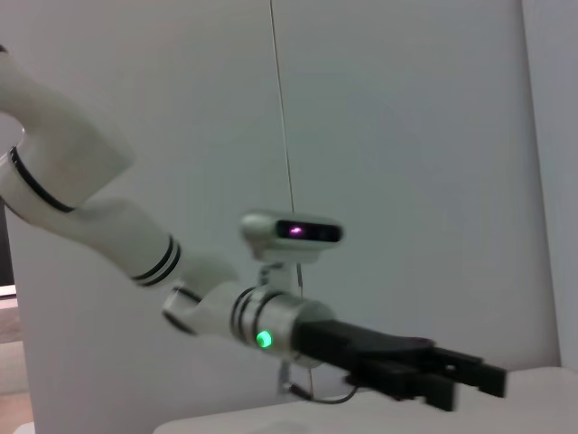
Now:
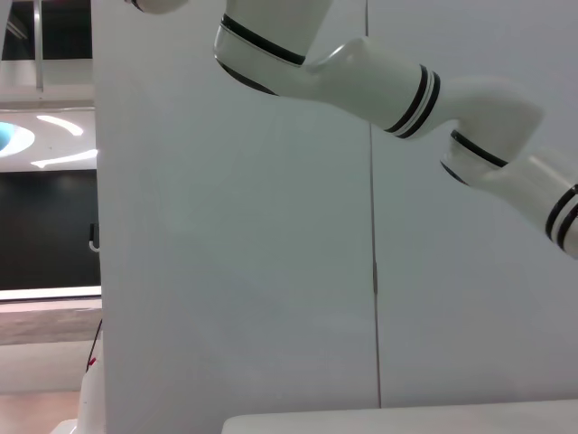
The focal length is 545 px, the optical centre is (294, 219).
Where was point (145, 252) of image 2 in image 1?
[60, 267]
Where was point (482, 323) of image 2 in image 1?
[406, 308]
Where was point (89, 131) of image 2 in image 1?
hidden
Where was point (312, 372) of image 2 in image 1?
[243, 372]
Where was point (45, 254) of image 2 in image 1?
out of view
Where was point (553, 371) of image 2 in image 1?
[476, 348]
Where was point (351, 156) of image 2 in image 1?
[266, 153]
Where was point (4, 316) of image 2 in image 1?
out of view
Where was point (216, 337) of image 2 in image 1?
[141, 346]
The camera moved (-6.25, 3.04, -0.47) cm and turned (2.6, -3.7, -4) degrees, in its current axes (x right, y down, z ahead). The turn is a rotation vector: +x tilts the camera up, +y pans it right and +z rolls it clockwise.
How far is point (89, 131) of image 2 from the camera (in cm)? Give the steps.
In image 1: hidden, so can't triangulate
Depth ≈ 388.3 cm
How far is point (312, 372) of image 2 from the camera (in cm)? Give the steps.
In image 1: (243, 372)
Lens distortion: small
Corrected for the turn = (243, 372) rotated by (-2.6, 3.7, 4) degrees = (266, 395)
Disparity in x = 266 − 312 = -46 px
Pixels from centre = 266 − 294 = -28 px
Depth = (focal length × move right − pixels from centre × move ahead) / disparity = (545 × (-6.25) − (-28) × (-0.47)) / (-46) = (-3406.25 − 13.16) / (-46) = -3419.41 / (-46) = 74.3 cm
